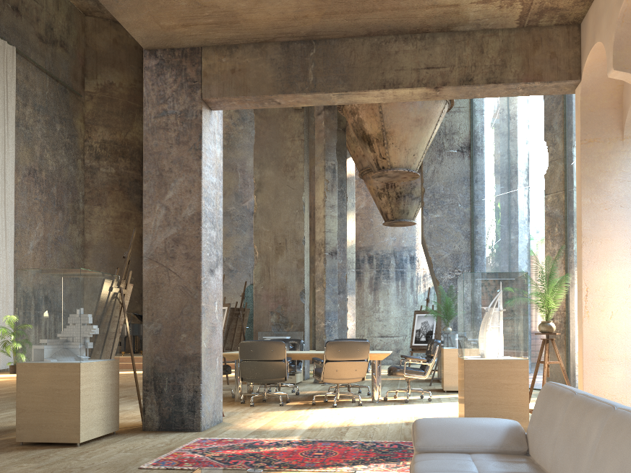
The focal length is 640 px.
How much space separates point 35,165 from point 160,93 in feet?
45.4

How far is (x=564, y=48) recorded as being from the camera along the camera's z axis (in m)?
6.16

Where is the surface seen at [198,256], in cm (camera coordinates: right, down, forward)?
(-116, 21, 639)

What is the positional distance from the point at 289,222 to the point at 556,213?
5.51 metres

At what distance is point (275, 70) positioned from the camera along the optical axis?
258 inches

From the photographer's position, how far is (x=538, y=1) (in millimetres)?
5780

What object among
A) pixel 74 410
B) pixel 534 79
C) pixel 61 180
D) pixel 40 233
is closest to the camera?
pixel 74 410

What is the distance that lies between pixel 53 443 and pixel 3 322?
12564mm

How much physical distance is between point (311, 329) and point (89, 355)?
39.1m

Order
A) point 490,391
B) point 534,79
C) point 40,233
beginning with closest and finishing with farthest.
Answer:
point 490,391
point 534,79
point 40,233

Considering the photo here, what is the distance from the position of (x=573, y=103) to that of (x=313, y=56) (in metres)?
16.9

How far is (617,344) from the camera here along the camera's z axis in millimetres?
5726

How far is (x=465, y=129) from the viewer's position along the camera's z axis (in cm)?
1272

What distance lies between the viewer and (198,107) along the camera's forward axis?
21.7ft

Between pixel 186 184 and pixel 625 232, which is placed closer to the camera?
pixel 625 232

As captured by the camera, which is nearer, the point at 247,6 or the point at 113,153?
the point at 247,6

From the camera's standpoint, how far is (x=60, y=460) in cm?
475

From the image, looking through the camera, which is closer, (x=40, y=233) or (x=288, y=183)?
(x=288, y=183)

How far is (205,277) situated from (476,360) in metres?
2.80

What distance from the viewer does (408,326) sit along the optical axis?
19342 mm

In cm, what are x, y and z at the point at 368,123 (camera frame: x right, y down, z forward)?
(87, -183, 1073)

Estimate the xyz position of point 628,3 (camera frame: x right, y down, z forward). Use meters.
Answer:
(2.35, -1.73, 4.97)

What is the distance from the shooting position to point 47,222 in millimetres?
19270
